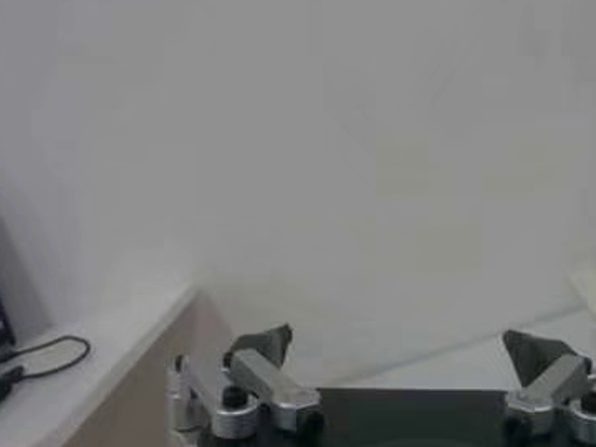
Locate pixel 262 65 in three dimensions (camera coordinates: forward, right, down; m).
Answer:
(0.691, -0.043, -0.199)

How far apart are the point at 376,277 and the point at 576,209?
27.8 centimetres

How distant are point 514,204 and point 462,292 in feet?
0.448

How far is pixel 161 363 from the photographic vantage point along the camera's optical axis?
2.694 ft

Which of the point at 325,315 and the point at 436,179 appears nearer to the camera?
the point at 436,179

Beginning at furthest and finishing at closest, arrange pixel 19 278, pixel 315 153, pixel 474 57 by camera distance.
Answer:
pixel 19 278 > pixel 315 153 > pixel 474 57

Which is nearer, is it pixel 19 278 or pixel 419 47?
pixel 419 47

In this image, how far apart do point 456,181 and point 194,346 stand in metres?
0.432

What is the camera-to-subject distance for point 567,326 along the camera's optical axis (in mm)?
658

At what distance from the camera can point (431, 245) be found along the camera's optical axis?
0.708m

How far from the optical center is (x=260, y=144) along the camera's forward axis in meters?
0.716

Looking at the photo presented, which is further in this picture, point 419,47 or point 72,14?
point 72,14

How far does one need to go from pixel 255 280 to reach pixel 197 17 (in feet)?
1.140

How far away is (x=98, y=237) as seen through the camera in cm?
78.7

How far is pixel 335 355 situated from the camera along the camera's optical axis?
0.769 metres

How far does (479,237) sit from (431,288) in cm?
9.5

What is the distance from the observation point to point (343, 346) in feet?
2.507

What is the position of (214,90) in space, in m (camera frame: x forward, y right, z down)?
(0.710, -0.104, -0.170)

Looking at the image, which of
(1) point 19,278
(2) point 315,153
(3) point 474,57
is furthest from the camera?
(1) point 19,278

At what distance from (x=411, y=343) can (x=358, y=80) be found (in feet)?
1.185

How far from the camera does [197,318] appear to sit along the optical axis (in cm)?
79.2

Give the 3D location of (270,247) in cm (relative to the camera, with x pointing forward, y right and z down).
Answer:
(74.8, -3.4, 3.2)

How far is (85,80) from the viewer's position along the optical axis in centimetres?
73.7
